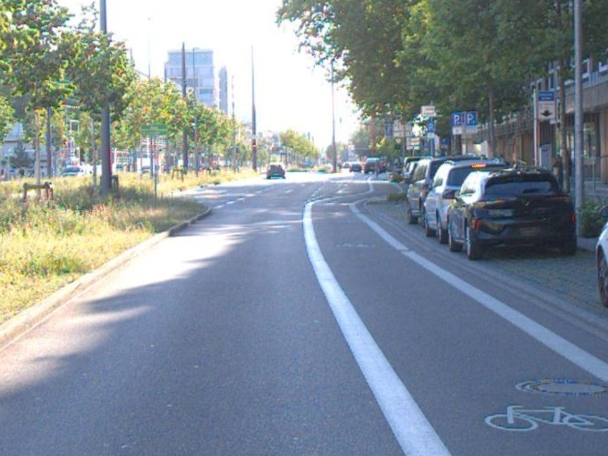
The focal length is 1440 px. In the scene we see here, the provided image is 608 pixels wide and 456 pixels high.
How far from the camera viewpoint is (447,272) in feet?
71.0

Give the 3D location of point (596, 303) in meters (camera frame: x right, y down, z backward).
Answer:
(3.20, 0.78, -15.94)

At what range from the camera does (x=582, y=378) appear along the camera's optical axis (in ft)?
35.6

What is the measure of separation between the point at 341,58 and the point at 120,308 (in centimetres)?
6024

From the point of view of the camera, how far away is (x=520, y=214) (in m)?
23.4

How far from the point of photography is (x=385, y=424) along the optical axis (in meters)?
8.89

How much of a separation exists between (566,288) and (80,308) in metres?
6.05

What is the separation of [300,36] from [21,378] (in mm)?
69285

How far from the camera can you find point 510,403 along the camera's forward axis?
9.71 metres

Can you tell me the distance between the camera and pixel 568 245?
23.8 metres

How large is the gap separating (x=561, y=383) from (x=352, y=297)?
23.3 ft

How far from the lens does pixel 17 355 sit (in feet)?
40.0

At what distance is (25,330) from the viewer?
13.4 metres

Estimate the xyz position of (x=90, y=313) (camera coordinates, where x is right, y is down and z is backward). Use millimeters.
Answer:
(-2307, 880, -15634)

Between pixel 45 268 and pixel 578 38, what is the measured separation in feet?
41.8

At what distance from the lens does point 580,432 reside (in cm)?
861

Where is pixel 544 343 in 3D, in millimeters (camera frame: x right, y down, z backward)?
(2132, 977, -12916)
